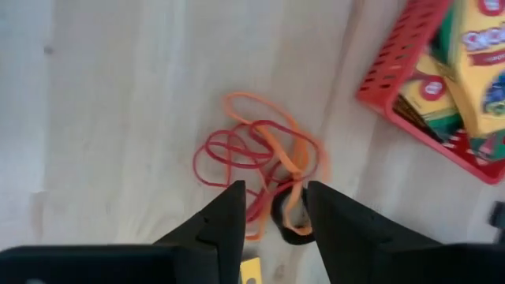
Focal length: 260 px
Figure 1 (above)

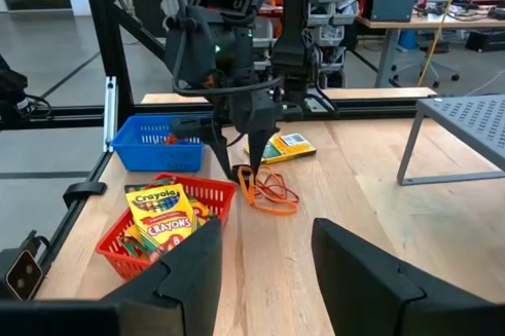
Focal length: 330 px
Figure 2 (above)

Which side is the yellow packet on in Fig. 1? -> right
